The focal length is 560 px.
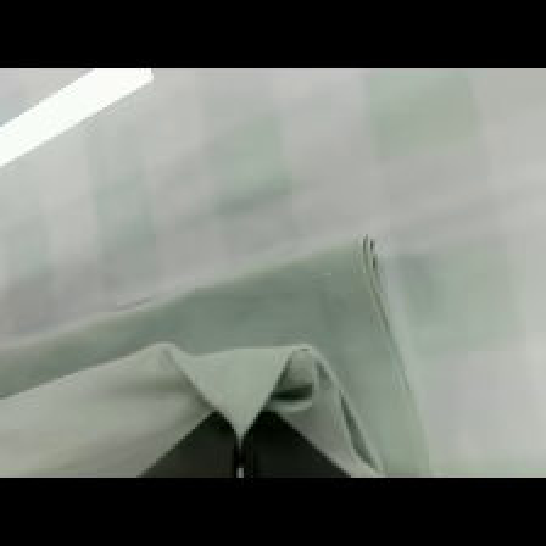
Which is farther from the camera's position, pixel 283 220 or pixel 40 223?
pixel 40 223

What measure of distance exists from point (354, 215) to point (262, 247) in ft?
0.14

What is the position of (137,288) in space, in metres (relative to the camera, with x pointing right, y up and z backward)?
(-0.051, 0.008, -0.287)

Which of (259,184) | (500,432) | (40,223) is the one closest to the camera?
(500,432)

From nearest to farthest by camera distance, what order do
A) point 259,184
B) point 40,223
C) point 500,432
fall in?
point 500,432
point 259,184
point 40,223

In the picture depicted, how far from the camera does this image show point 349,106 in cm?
22.9

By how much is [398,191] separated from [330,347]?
0.07 meters

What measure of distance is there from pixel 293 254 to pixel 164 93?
112 millimetres

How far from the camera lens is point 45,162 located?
0.32 metres

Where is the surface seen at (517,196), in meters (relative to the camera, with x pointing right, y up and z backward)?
(0.098, 0.038, -0.196)

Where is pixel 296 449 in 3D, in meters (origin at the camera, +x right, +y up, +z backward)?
(0.015, -0.038, -0.145)

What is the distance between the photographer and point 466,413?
203 mm

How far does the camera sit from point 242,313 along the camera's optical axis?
9.68 inches

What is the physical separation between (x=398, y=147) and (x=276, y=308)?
80mm

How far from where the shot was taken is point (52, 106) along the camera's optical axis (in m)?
0.32

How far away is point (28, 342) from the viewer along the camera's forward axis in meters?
0.32

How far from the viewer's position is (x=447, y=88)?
0.21m

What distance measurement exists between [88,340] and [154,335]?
44 millimetres

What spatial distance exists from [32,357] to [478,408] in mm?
229

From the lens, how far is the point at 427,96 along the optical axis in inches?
8.39

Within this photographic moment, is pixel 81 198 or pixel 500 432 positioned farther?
pixel 81 198

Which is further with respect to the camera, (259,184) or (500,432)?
(259,184)

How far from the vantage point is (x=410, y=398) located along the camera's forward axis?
212 millimetres
